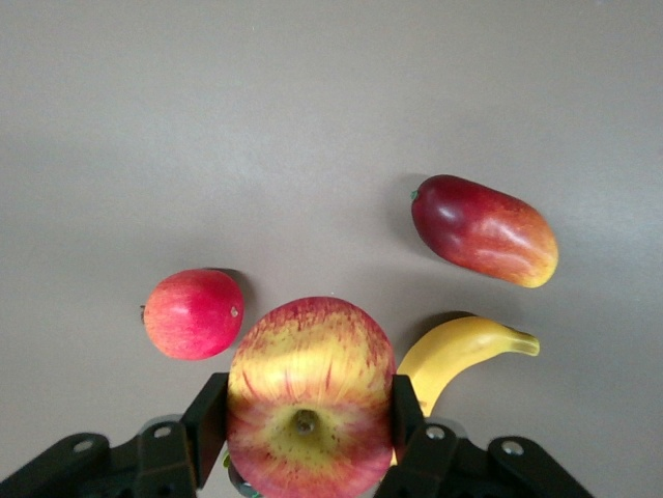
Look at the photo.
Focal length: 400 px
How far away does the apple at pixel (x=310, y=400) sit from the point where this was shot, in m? around 0.131 m
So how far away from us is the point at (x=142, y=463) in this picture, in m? around 0.097 m
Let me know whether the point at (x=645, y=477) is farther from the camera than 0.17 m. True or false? true
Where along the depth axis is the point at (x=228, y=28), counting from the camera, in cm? around 33.7 cm
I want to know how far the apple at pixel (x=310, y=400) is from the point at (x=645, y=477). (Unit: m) around 0.399 m
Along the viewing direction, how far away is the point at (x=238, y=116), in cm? around 34.7 cm
